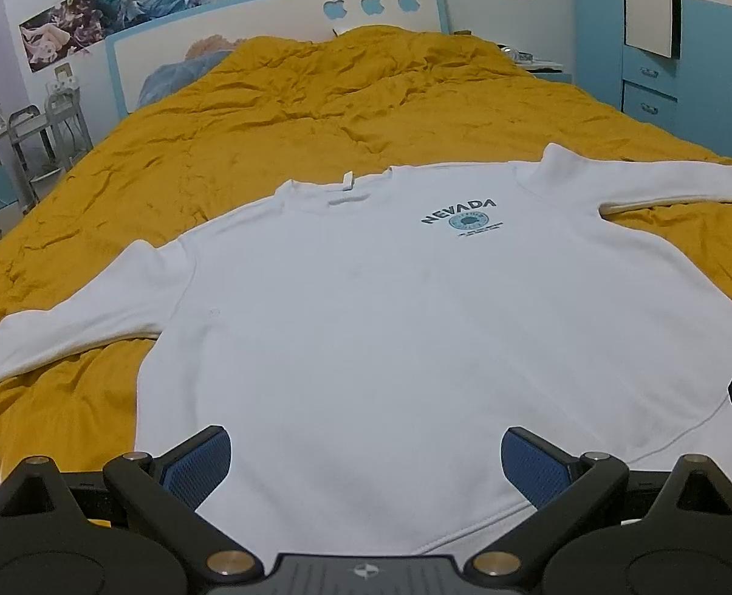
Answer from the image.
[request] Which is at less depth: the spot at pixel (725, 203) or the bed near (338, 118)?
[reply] The spot at pixel (725, 203).
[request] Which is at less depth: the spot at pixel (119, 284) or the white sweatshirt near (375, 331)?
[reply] The white sweatshirt near (375, 331).
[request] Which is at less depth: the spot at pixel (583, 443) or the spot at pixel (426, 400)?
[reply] The spot at pixel (583, 443).
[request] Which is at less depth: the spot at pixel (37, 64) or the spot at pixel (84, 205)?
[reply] The spot at pixel (84, 205).
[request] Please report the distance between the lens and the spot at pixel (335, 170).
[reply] 70.4 cm.
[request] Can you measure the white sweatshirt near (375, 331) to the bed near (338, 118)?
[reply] 81.4 cm.
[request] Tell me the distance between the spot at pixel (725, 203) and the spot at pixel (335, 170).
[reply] 59.3 cm.
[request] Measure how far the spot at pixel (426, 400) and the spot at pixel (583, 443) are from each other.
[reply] 9.4 cm.
